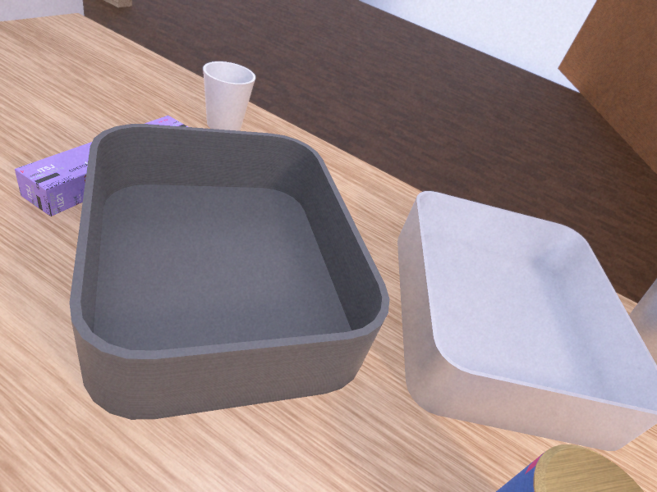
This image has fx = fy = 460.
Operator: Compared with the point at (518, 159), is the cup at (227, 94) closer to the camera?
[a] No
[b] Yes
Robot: b
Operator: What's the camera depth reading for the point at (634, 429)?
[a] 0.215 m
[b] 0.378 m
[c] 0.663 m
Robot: b
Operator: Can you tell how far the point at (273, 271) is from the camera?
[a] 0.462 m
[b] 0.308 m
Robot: a
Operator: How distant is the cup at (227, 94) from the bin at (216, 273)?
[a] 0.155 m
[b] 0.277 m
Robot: b
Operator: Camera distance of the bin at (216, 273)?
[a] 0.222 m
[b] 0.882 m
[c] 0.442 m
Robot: c
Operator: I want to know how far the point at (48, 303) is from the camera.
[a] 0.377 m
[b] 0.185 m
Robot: a
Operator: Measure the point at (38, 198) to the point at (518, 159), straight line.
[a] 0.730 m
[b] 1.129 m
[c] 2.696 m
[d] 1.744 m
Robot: c
